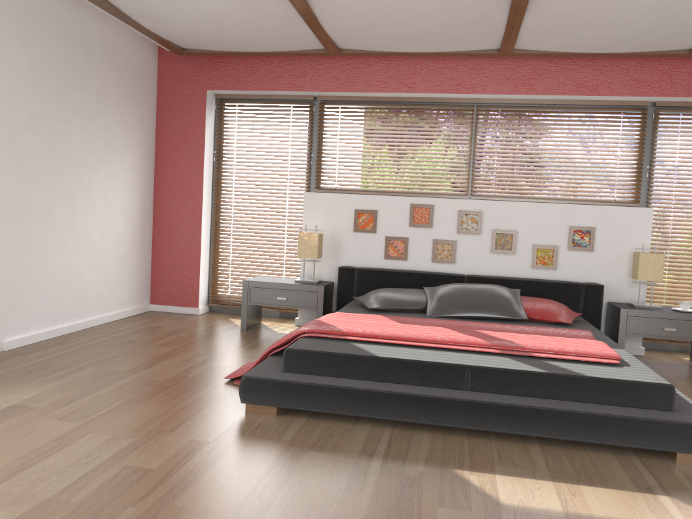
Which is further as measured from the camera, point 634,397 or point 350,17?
point 350,17

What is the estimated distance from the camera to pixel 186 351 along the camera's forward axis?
13.7 ft

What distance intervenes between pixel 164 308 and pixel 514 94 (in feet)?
12.2

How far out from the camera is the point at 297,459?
242 cm

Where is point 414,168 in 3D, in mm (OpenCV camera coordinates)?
(620, -821, 5415)

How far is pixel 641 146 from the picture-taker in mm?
5077

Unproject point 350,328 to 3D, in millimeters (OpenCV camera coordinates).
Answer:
(25, 390, 3404)

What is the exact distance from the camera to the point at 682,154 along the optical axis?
506cm

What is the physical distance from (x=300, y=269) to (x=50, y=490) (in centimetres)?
346

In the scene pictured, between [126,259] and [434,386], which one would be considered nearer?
[434,386]

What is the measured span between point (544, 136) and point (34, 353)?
4.30 metres

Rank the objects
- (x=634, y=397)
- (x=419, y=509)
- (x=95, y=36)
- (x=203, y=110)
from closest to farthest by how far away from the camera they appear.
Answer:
(x=419, y=509), (x=634, y=397), (x=95, y=36), (x=203, y=110)

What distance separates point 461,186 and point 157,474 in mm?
3848

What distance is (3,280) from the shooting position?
152 inches

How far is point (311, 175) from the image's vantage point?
18.5 feet

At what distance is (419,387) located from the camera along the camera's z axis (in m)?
2.89

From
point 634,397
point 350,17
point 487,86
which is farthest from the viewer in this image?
point 487,86

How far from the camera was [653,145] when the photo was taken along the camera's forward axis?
5073 mm

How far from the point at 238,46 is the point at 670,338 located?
4.05m

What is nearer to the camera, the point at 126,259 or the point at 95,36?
the point at 95,36

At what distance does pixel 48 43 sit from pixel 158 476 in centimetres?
330

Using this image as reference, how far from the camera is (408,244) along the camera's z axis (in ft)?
17.0

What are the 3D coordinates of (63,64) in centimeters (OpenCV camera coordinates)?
(-203, -140, 431)
